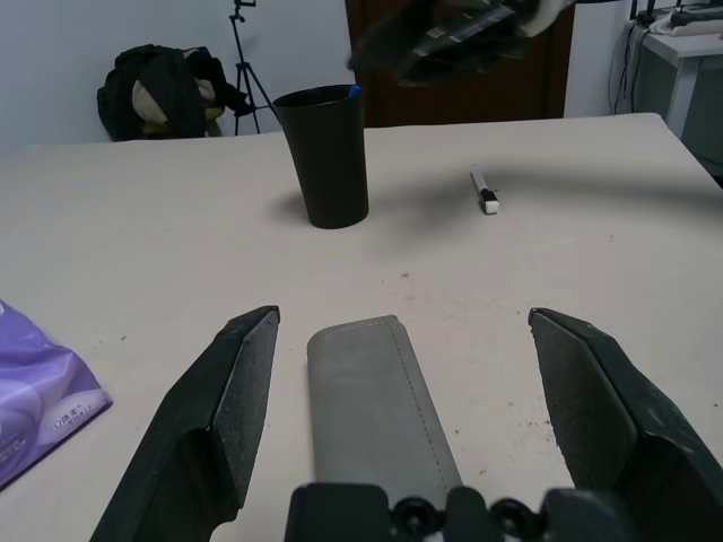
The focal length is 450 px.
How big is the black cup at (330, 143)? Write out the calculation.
Actual size ~ 13.1 cm
Endpoints: (314, 90), (355, 222)
Size in pixels = sqrt((355 - 314)**2 + (222 - 90)**2) = 138 px
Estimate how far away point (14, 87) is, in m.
1.332
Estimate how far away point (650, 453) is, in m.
0.072
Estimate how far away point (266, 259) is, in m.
0.386
